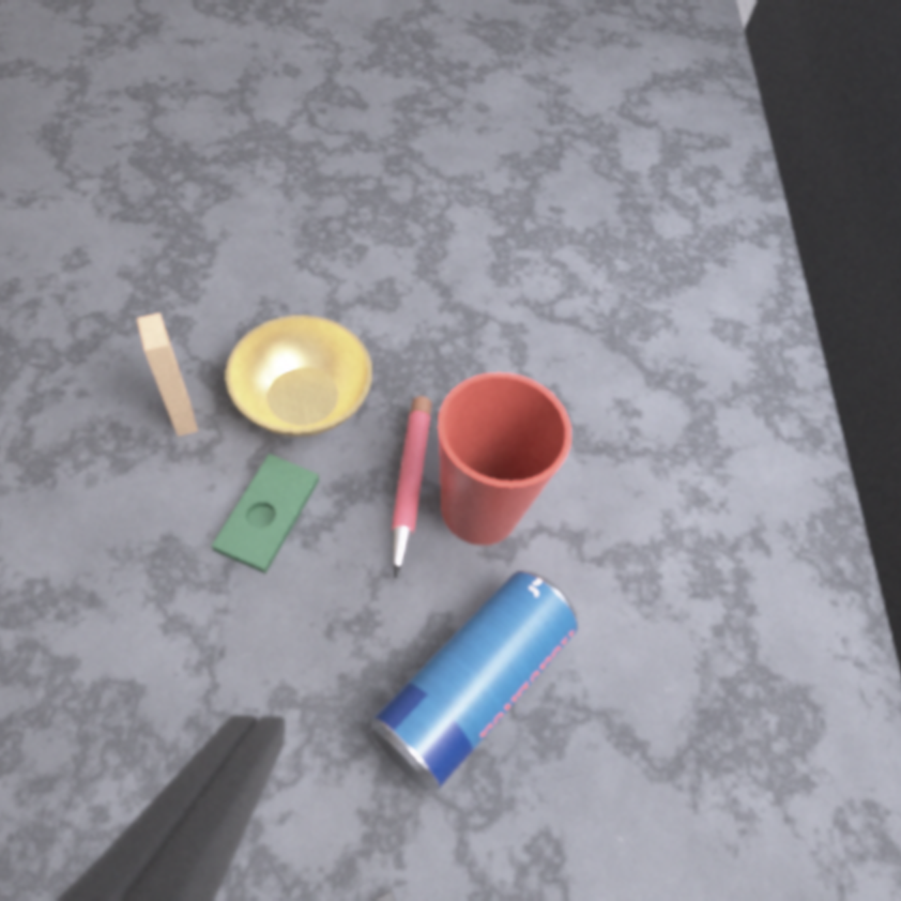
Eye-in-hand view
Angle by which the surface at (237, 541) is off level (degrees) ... 0
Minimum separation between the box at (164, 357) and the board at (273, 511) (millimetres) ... 58
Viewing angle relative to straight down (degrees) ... 31
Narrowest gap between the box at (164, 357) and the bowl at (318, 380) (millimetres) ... 28
